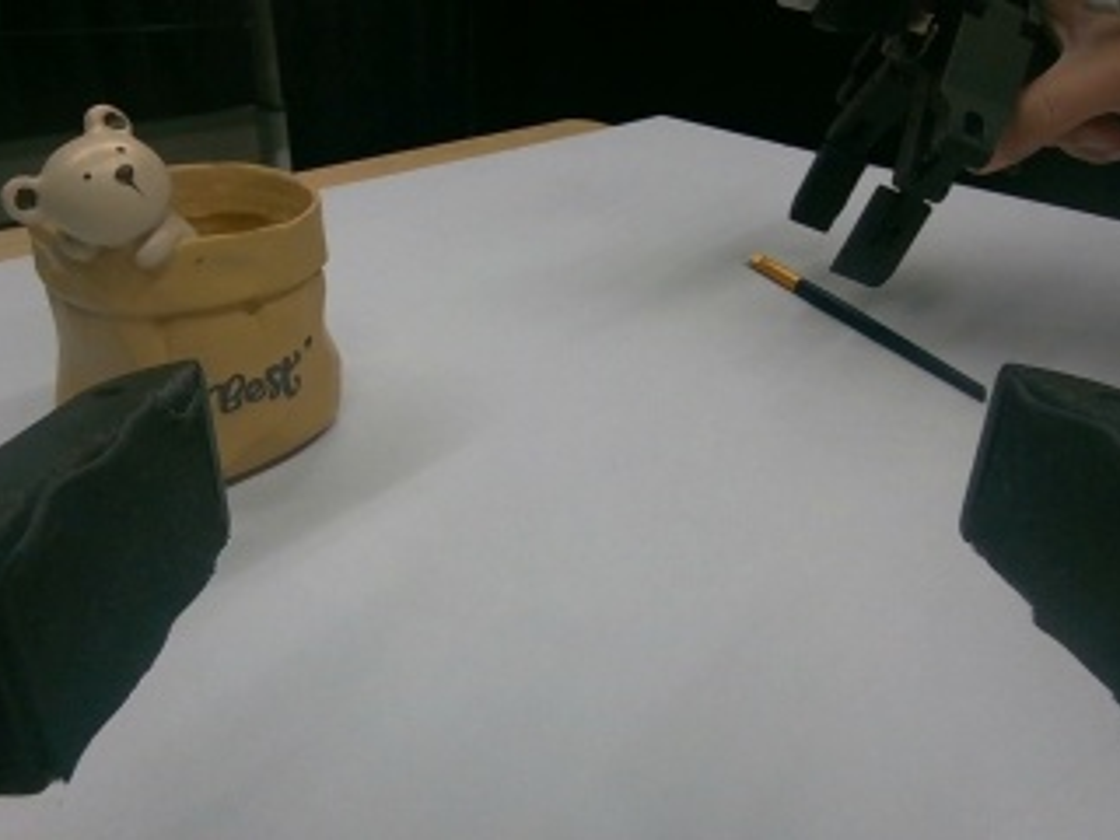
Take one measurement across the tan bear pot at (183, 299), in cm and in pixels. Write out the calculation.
Real size ≈ 9.9 cm
Edge pixels: (4, 209), (338, 362)
Apparent size = sqrt((338 - 4)^2 + (362 - 209)^2) = 367 px
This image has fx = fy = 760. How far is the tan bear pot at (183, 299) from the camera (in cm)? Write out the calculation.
Depth = focal length * real size / apparent size = 760 * 9.9 / 367 = 20.5 cm
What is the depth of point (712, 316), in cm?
35.4
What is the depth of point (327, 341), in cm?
24.5
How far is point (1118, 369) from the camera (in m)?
0.339
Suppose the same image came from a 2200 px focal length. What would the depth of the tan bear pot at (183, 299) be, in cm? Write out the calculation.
Depth = focal length * real size / apparent size = 2200 * 9.9 / 367 = 59.3 cm
